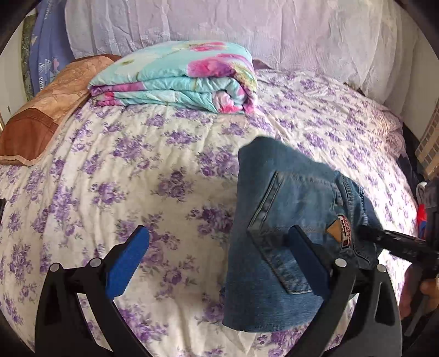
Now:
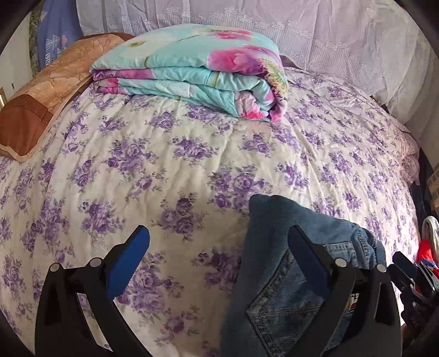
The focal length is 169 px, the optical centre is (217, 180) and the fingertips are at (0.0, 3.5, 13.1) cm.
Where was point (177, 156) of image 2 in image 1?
[169, 144]
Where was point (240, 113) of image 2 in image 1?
[218, 109]
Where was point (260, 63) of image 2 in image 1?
[229, 66]
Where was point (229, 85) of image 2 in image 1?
[206, 87]
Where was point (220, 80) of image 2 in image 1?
[198, 84]
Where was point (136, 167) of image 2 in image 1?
[136, 154]
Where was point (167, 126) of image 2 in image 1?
[159, 125]
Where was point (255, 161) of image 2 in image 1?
[233, 141]
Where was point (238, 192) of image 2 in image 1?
[220, 164]
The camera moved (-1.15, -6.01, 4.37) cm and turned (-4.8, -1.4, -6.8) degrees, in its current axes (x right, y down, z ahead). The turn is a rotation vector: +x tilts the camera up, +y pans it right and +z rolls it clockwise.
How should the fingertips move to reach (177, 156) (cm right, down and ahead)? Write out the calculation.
In image 1: (169, 144)
Lens distortion: too large to triangulate
Estimated depth ≈ 22.4 cm
Right of the camera ≈ -5.5 cm
Down from the camera ≈ -3.3 cm
Offset = (right, down, depth) - fingertips = (-5.5, -3.3, 22.4) - (0.0, 3.5, 13.1) = (-5.5, -6.8, 9.3) cm
Would the fingertips close on that exact spot? no
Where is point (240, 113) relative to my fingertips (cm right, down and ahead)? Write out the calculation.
In image 1: (218, 109)
Lens distortion: too large to triangulate
Estimated depth ≈ 28.1 cm
Right of the camera ≈ 3.9 cm
Down from the camera ≈ -11.8 cm
Offset = (right, down, depth) - fingertips = (3.9, -11.8, 28.1) - (0.0, 3.5, 13.1) = (3.9, -15.3, 15.0) cm
Would the fingertips close on that exact spot? no
